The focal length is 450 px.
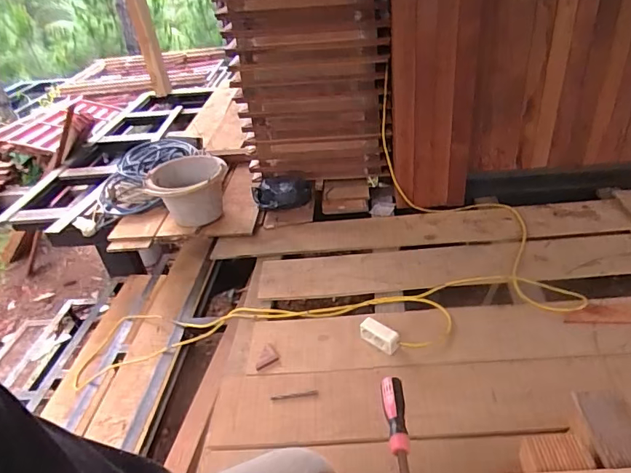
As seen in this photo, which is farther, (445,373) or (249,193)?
(249,193)

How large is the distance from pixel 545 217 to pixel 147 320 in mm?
1516

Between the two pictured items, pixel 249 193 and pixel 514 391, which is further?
pixel 249 193

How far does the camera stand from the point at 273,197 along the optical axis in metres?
1.794

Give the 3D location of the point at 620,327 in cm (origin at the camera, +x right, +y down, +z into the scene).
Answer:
(81.7, 24.3, 116.1)

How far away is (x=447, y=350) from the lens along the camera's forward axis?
45.84 inches

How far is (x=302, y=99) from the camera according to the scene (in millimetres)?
1702

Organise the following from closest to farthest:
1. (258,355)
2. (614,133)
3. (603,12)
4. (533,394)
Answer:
1. (533,394)
2. (258,355)
3. (603,12)
4. (614,133)

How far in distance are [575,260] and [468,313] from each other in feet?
1.403

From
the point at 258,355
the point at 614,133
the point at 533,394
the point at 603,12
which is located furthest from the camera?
the point at 614,133

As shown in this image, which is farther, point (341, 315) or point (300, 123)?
point (300, 123)

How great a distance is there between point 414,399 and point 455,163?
0.990 metres

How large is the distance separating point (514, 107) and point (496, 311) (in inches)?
33.83

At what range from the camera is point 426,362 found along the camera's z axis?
1.147 m

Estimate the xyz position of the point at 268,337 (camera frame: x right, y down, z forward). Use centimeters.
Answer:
(-13.0, 28.5, 129.9)

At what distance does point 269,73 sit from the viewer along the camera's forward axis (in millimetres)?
1651

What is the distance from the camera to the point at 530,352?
112.5cm

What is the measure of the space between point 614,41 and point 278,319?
4.729ft

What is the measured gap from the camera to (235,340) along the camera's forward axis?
52.23 inches

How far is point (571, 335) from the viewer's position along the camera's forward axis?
3.787 ft

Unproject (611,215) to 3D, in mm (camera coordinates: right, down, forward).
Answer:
(1060, -77, 1552)

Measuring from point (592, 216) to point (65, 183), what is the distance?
2.320m

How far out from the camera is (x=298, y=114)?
1734mm
